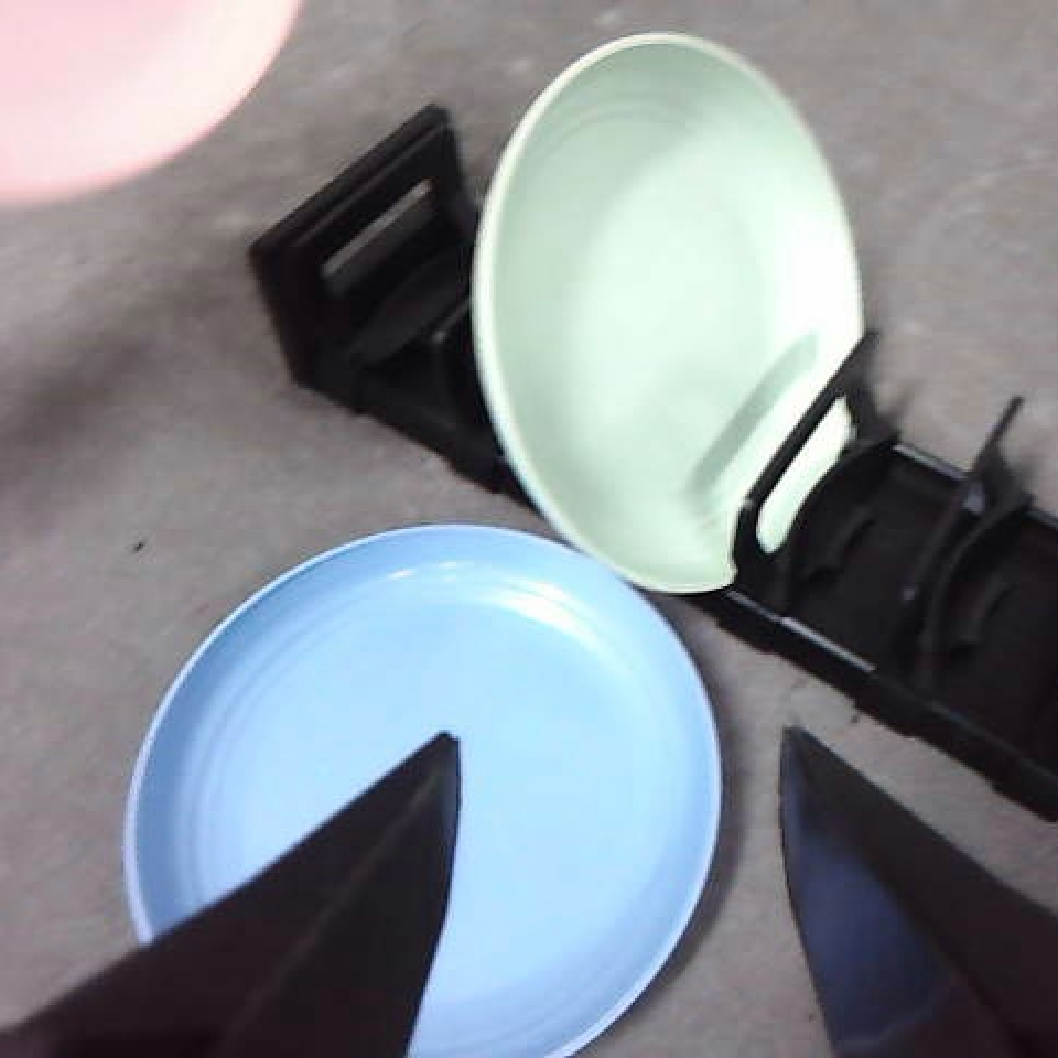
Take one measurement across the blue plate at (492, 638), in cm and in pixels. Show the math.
Physical size ≈ 19.8 cm
Edge pixels: (184, 671), (700, 889)
Size in pixels = √((700 − 184)² + (889 − 671)²) = 560 px
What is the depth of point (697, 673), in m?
0.394
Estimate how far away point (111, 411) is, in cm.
45.6
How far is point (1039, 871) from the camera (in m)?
0.355
